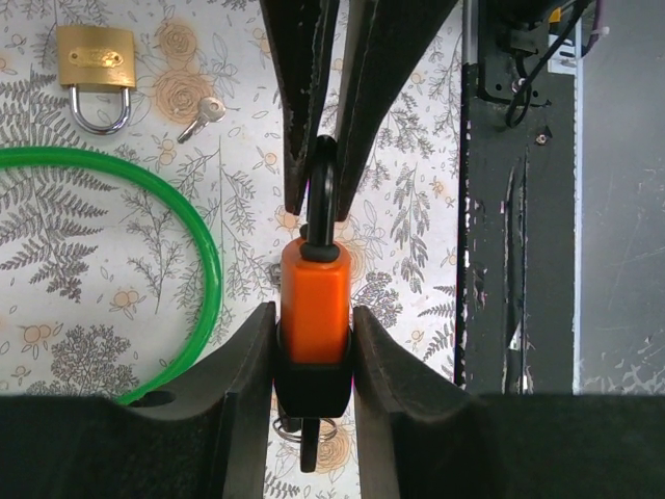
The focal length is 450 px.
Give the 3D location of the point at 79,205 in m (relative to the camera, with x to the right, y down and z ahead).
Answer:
(-0.175, -0.031, 0.304)

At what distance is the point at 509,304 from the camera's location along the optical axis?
0.409 m

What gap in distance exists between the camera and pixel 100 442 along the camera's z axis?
0.033 metres

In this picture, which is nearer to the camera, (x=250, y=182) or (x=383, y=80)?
(x=383, y=80)

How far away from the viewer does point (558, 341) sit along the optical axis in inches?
16.57

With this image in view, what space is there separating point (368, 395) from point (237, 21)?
33.6cm

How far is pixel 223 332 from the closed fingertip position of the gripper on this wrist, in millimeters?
202

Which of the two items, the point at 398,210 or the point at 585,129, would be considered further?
the point at 585,129

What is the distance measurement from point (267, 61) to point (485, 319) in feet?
0.938

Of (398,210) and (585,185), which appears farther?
(585,185)

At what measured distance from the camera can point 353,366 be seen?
0.390 ft

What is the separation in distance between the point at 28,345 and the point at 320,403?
26.5 centimetres

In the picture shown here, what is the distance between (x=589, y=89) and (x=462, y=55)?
0.141 metres

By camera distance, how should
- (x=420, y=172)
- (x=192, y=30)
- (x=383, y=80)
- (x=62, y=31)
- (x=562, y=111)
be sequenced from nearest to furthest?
(x=383, y=80), (x=62, y=31), (x=192, y=30), (x=420, y=172), (x=562, y=111)

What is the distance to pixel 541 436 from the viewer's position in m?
0.032

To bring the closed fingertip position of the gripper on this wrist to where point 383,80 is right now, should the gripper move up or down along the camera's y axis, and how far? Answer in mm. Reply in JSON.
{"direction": "up", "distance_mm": 57}

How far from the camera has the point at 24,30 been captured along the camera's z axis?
0.298 m

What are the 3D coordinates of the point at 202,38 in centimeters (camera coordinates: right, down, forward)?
(-9.8, -15.8, 33.4)

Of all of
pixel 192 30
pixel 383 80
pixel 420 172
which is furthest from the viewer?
pixel 420 172

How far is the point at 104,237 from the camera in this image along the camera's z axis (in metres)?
0.308

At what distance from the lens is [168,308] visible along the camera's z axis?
1.050 feet

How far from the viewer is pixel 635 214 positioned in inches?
18.02

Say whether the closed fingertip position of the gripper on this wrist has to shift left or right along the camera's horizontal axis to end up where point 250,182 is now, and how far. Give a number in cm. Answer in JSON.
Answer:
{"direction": "left", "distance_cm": 5.7}

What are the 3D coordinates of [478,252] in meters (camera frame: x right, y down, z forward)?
(0.130, 0.002, 0.401)

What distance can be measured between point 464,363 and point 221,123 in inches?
11.22

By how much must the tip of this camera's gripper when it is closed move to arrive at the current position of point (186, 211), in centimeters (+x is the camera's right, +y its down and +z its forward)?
(-9.9, -4.7, 16.8)

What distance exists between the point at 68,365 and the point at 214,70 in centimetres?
23.7
